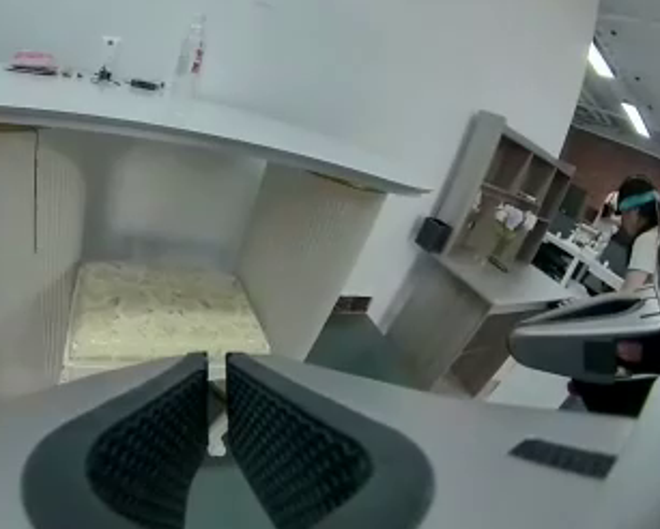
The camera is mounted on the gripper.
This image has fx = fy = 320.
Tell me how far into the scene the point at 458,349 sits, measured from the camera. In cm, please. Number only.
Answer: 135.4
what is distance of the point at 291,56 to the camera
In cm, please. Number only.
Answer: 82.1
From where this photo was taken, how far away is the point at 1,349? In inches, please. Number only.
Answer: 16.4
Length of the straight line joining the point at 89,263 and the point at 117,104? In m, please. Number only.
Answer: 0.328
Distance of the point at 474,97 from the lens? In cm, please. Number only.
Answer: 124.7
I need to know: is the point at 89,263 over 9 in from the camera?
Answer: yes
